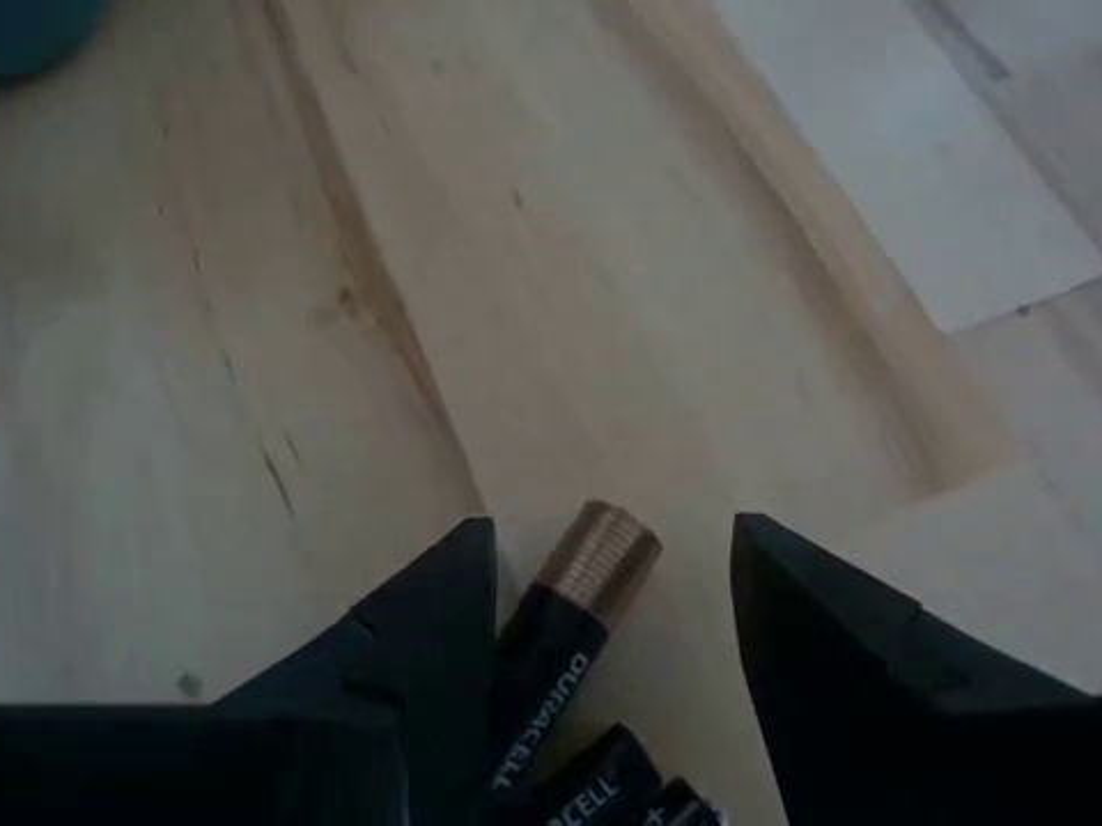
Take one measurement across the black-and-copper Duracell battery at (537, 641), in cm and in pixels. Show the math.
Actual size ≈ 1.3 cm
Endpoints: (508, 624), (587, 671)
Apparent size = √((587 − 508)² + (671 − 624)²) = 92 px
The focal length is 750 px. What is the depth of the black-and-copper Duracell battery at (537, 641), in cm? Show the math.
Depth = focal length × actual size ÷ apparent size = 750 × 1.3 ÷ 92 = 10.6 cm
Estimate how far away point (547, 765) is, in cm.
11.1
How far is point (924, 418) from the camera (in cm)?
13.4
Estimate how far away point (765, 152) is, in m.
0.157
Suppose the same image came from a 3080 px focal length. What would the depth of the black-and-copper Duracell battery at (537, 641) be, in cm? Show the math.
Depth = focal length × actual size ÷ apparent size = 3080 × 1.3 ÷ 92 = 43.5 cm
